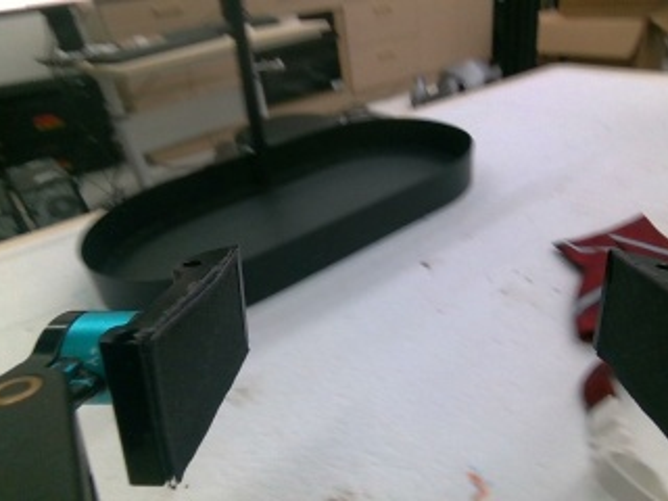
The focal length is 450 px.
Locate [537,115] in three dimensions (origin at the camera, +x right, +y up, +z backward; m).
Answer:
(0.240, 0.159, -0.512)

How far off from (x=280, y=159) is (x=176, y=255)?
134 millimetres

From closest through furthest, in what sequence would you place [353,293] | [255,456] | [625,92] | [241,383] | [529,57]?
1. [255,456]
2. [241,383]
3. [353,293]
4. [625,92]
5. [529,57]

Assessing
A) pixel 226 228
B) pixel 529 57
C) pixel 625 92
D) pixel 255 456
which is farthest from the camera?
pixel 529 57

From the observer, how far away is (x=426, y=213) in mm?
318

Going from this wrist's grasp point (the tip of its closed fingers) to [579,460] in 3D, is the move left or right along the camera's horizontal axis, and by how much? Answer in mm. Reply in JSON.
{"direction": "right", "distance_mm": 67}

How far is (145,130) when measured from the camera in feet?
5.952

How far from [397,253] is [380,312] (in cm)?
5.8

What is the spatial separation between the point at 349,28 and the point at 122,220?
292.6 centimetres

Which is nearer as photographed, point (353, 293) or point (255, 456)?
point (255, 456)

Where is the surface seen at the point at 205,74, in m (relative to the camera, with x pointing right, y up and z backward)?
(-0.691, 0.959, -2.512)

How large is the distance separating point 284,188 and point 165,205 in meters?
0.096

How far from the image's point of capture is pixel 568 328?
208 mm

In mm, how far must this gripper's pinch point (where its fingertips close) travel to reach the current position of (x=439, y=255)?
171

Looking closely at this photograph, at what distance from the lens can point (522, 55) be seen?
55.54 inches

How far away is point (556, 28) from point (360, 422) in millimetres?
2162

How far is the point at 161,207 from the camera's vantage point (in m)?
0.355

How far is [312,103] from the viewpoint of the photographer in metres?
3.028

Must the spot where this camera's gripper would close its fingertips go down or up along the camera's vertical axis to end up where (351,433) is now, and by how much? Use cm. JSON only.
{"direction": "down", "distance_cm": 6.6}

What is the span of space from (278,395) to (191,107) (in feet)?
6.357

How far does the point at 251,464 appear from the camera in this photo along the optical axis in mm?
174

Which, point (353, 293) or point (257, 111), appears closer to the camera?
point (353, 293)

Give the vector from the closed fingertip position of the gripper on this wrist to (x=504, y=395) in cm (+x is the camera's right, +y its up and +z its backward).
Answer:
(5.0, -5.4, -7.1)

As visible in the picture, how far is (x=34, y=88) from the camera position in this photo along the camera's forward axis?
2.424 m

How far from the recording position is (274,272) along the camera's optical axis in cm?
25.8

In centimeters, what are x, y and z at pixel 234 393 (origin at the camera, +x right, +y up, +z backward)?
(-4.3, -6.3, -20.5)
